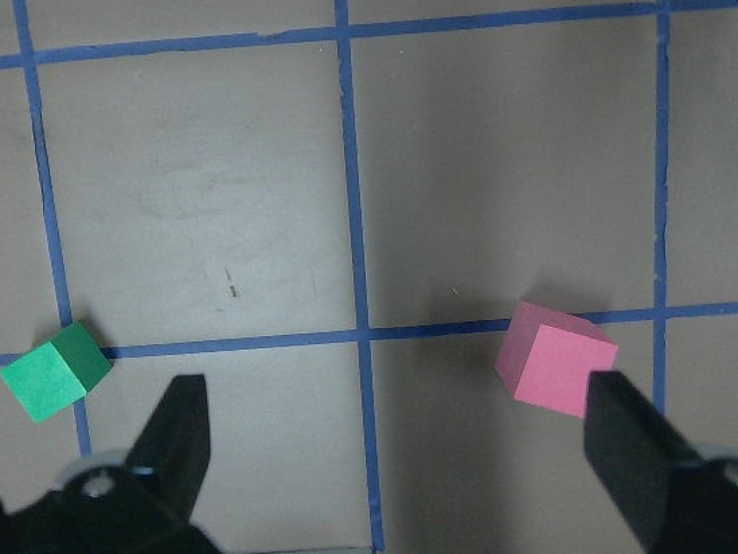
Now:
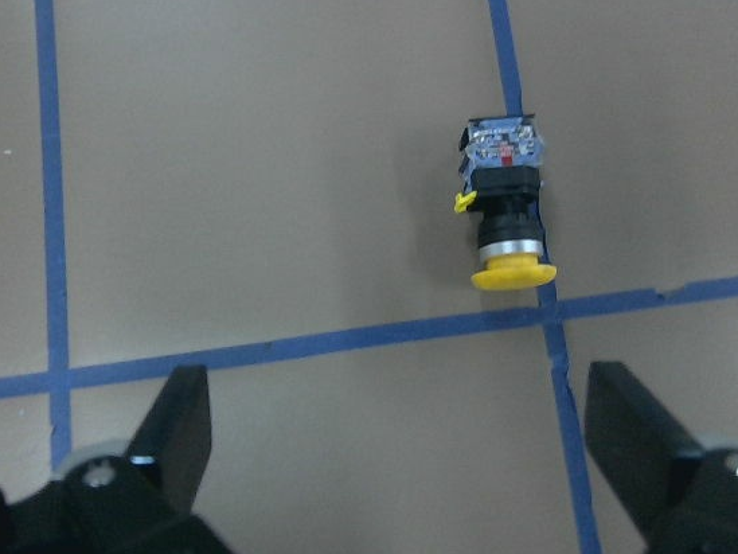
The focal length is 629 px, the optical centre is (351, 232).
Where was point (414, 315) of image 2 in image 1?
[573, 3]
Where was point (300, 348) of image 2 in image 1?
[497, 21]
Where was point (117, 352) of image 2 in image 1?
[379, 17]
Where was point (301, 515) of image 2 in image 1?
[489, 125]
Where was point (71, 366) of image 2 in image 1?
[349, 24]
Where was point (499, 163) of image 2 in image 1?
out of view
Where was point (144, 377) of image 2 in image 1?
[396, 34]
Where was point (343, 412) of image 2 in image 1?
[520, 64]
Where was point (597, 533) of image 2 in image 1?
[666, 146]
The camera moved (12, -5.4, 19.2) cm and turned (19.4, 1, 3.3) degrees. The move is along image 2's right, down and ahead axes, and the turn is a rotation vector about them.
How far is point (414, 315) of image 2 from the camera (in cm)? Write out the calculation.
In image 1: (573, 3)
Lens distortion: small
Corrected for the turn = (573, 3) rotated by (-19.4, -1, -3.3) degrees = (540, 215)
Parallax in x = 540 − 414 = 126 px
Pixels from centre = 540 − 351 = 189 px
Depth = (focal length × move right − pixels from centre × move ahead) / parallax = (629 × 12 − 189 × 19.2) / 126 = (7548 − 3628.8) / 126 = 3919.2 / 126 = 31.1 cm
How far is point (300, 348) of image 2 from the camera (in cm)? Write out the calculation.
In image 1: (497, 21)
Lens distortion: small
Corrected for the turn = (497, 21) rotated by (-19.4, -1, -3.3) degrees = (472, 234)
Parallax in x = 472 − 300 = 172 px
Pixels from centre = 472 − 351 = 121 px
Depth = (focal length × move right − pixels from centre × move ahead) / parallax = (629 × 12 − 121 × 19.2) / 172 = (7548 − 2323.2) / 172 = 5224.8 / 172 = 30.4 cm
